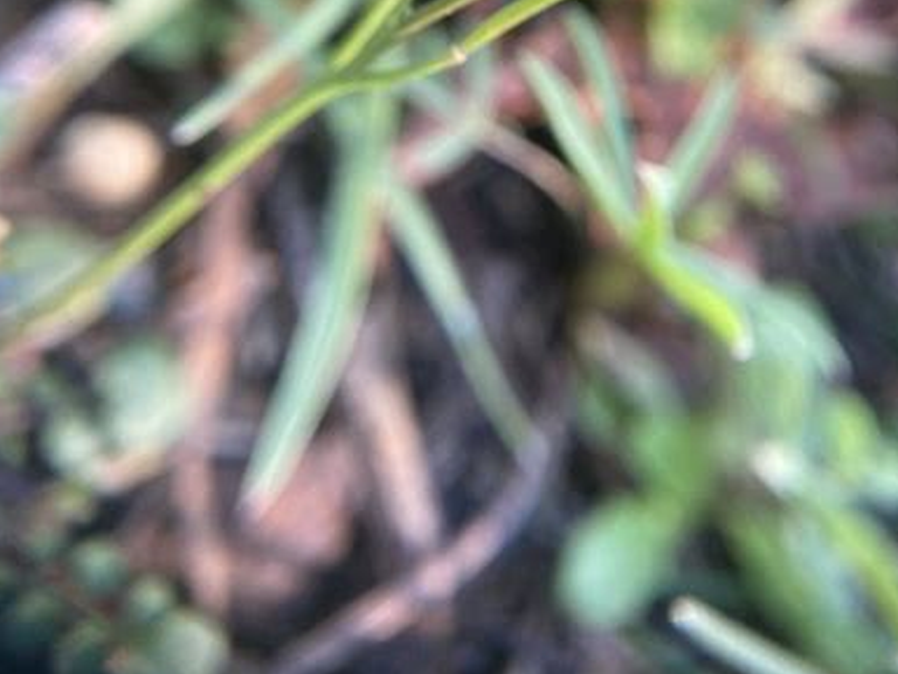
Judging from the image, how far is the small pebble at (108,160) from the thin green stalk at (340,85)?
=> 1.7 inches
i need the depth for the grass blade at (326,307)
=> 5.8 inches
